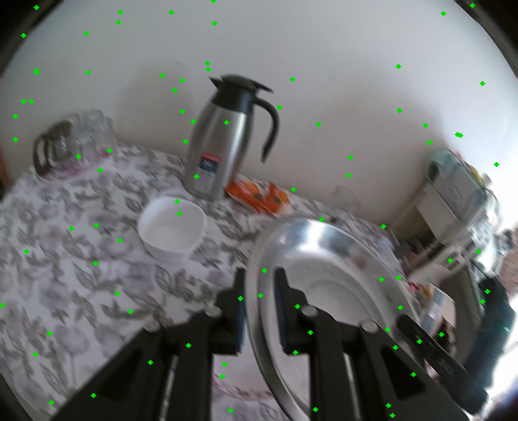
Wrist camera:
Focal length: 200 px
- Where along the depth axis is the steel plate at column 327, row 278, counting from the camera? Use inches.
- 7.0 in
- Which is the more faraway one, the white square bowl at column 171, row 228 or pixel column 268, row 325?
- the white square bowl at column 171, row 228
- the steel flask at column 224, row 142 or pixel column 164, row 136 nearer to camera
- the steel flask at column 224, row 142
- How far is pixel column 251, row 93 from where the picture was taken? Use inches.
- 12.1 in
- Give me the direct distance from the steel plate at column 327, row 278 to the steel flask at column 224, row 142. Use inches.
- 11.8 in
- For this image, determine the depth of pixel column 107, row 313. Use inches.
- 8.2 in
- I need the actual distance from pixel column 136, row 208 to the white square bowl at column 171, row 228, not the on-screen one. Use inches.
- 3.6 in
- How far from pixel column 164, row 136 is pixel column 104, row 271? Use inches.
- 16.3 in
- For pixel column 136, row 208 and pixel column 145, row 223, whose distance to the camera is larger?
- pixel column 136, row 208
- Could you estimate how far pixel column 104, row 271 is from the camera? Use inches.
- 9.6 in
